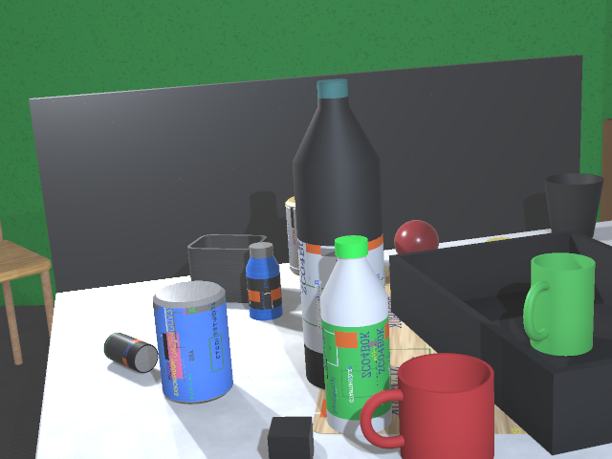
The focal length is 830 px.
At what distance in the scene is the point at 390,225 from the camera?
4.876ft

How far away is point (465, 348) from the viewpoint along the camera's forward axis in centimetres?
85.7

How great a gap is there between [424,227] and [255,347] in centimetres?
36.6

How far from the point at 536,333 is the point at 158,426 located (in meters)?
0.403

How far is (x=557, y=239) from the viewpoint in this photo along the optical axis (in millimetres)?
1095

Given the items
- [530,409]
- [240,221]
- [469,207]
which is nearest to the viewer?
[530,409]

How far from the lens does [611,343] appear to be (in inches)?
36.21

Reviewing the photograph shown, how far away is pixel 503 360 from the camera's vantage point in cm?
77.6

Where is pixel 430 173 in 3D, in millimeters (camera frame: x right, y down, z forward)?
(222, -100, 1482)

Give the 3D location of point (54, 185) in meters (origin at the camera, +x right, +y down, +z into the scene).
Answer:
(-0.400, -0.071, 1.327)

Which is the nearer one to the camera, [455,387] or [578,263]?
[455,387]

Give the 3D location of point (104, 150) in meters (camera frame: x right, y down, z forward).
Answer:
(-0.323, -0.126, 1.334)

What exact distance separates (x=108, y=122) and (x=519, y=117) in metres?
0.721

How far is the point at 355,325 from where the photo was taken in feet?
2.415

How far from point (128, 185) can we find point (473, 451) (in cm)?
83.6

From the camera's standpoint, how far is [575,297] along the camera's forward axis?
0.879 meters

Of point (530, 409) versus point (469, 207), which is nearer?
point (530, 409)

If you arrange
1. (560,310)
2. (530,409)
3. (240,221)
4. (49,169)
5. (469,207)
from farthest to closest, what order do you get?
1. (469,207)
2. (240,221)
3. (49,169)
4. (560,310)
5. (530,409)

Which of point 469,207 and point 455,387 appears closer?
point 455,387

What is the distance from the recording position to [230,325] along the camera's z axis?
1.053 m

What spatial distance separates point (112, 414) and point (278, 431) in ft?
0.700

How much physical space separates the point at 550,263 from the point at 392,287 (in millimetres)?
204

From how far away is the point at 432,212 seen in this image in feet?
4.923
